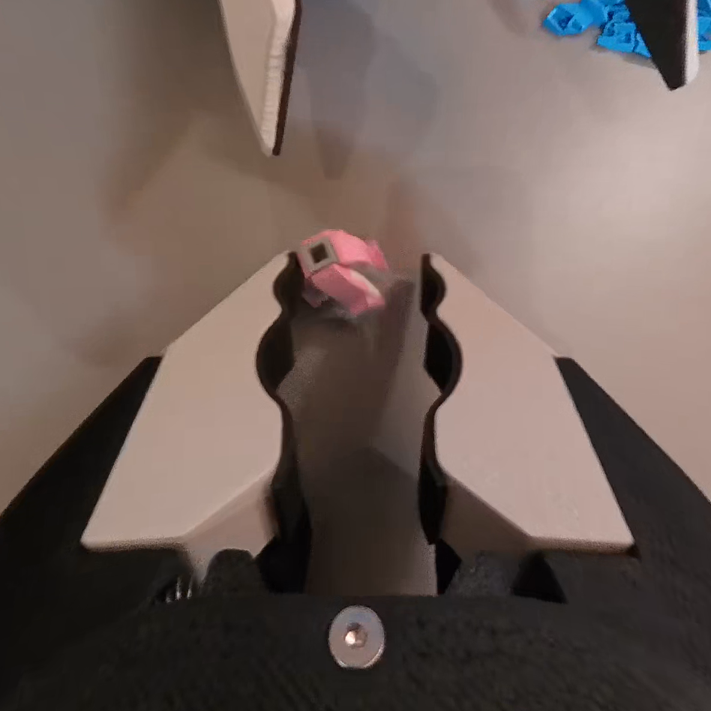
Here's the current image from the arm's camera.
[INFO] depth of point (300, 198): 15.8 centimetres
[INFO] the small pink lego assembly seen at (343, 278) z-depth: 12.9 centimetres
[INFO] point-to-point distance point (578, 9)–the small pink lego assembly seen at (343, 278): 16.4 centimetres
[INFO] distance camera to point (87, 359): 14.1 centimetres
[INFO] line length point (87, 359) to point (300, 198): 8.2 centimetres
